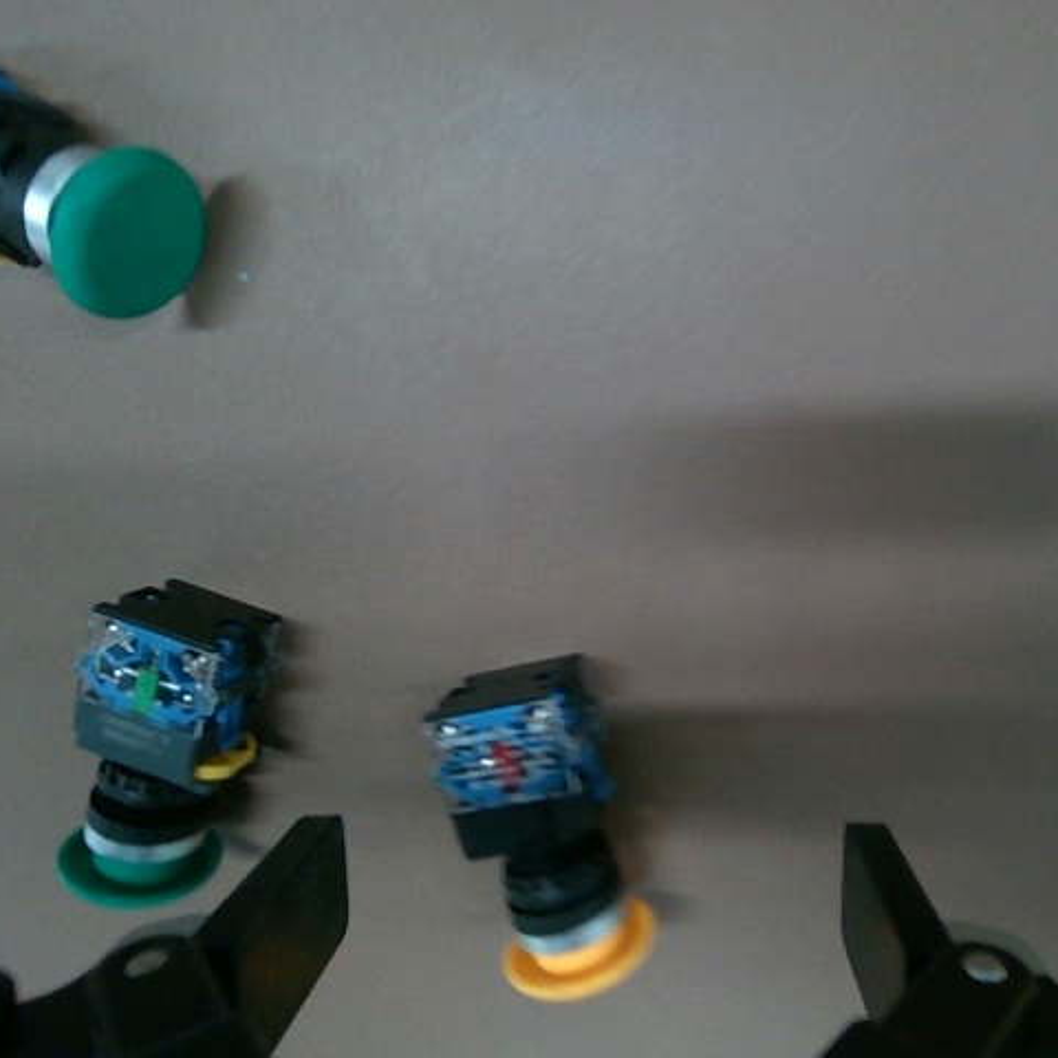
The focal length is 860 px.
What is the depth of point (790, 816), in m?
0.222
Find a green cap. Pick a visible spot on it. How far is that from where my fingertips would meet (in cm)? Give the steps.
Where the fingertips would meet: at (601, 842), depth ≈ 16.4 cm
Green cap: at (131, 214), depth ≈ 18.0 cm
Forward = object depth - fingertip depth = 18.0 - 16.4 = 1.6 cm
Right of the fingertips ≈ -10.2 cm
Down from the fingertips ≈ -12.8 cm
Distance = √(forward² + right² + down²) = √(1.6² + (-10.2)² + (-12.8)²) = 16.4 cm
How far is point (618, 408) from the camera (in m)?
0.202
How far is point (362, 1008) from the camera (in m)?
0.256
